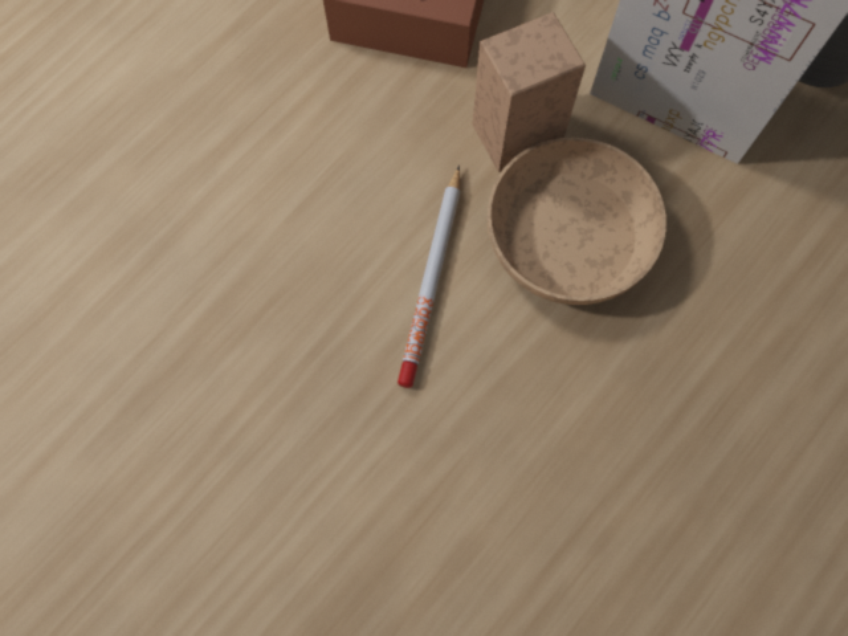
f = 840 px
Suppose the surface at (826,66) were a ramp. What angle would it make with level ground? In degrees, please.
84 degrees

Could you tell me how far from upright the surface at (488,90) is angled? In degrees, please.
0 degrees

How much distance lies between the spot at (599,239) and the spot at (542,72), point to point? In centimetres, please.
9.1 centimetres

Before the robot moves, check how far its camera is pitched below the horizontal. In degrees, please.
72 degrees

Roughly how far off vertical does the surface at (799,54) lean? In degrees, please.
0 degrees

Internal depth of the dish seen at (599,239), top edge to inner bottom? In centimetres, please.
1.9 centimetres

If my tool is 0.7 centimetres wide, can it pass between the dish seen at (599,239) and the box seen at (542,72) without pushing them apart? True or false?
false

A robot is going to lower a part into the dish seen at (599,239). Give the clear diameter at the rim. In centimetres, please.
8.1 centimetres

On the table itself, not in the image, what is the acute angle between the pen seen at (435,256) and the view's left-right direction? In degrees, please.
77 degrees

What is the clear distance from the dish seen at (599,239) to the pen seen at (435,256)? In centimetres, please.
1.9 centimetres

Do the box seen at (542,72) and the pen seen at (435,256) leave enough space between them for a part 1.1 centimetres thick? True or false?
true

